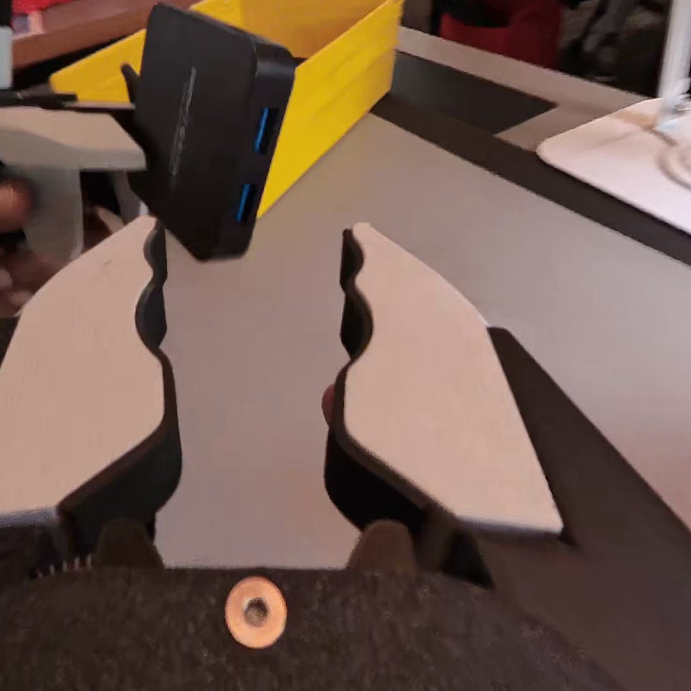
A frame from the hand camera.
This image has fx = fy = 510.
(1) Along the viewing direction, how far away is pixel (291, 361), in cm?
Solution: 30.6
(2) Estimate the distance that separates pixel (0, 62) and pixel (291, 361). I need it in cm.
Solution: 22.5
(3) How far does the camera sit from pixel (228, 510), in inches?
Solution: 9.9
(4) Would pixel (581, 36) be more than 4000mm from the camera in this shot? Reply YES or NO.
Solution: NO.
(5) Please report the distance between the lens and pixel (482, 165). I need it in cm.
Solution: 43.6
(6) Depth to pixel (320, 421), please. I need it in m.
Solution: 0.283
